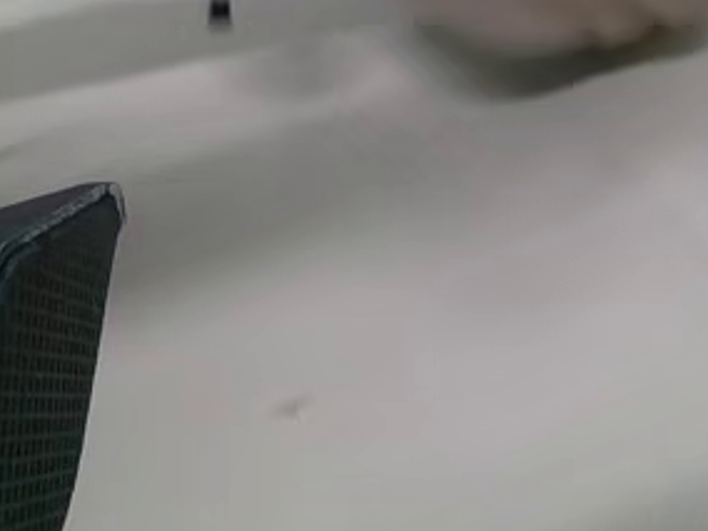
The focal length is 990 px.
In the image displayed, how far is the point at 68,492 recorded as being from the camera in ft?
0.297

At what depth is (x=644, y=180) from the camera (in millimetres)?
481

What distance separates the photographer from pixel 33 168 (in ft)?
1.577

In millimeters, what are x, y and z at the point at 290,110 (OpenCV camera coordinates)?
(-34, -82, 513)

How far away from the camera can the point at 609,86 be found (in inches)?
20.93

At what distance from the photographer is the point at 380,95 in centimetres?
52.1

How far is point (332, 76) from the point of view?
0.532 meters

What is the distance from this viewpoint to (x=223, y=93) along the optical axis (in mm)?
521

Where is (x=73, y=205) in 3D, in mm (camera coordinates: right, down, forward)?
(-26, -5, 89)

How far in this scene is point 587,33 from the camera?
20.41 inches

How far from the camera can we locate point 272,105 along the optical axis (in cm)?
51.6
